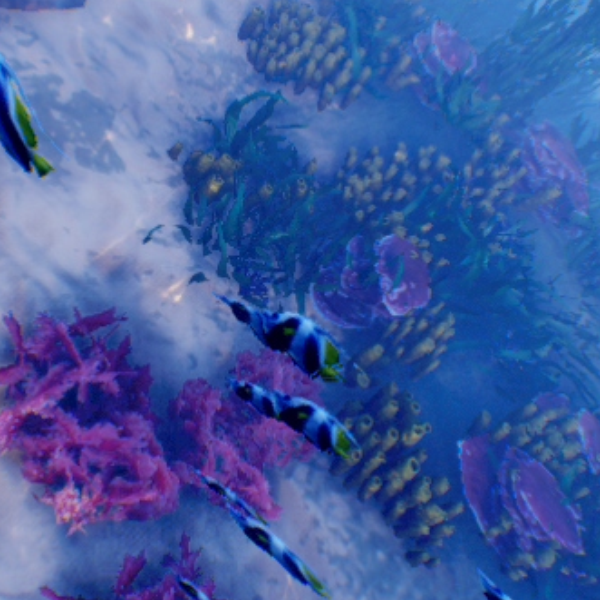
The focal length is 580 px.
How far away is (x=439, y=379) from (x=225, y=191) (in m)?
3.56

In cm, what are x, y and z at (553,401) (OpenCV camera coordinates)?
(331, 129, 828)

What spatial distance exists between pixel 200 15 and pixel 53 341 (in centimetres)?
541

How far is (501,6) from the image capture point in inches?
482

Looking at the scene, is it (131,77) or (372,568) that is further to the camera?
(131,77)

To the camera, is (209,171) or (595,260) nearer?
(209,171)

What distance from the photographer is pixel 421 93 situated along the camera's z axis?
355 inches

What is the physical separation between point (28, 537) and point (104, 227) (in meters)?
2.96

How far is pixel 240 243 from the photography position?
6.60m

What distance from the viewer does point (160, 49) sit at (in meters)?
7.29

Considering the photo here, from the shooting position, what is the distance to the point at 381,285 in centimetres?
689

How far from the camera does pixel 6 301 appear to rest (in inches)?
195

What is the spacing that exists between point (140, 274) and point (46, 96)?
2239 millimetres

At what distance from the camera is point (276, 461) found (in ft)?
19.4

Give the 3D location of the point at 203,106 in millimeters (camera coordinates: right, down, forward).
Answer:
(-1326, -2661, 7597)

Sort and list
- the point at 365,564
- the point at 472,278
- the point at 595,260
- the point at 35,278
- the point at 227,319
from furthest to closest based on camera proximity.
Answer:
the point at 595,260 → the point at 472,278 → the point at 227,319 → the point at 365,564 → the point at 35,278

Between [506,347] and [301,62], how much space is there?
4.80m

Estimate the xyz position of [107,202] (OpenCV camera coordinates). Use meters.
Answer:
(-2.09, -1.07, 6.02)

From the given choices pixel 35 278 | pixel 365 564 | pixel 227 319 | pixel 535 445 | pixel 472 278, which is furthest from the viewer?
pixel 472 278

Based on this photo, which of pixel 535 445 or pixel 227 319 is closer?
pixel 227 319

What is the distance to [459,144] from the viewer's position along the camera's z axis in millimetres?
9013

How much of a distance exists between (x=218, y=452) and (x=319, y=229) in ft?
11.4

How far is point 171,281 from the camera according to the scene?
6.19 metres
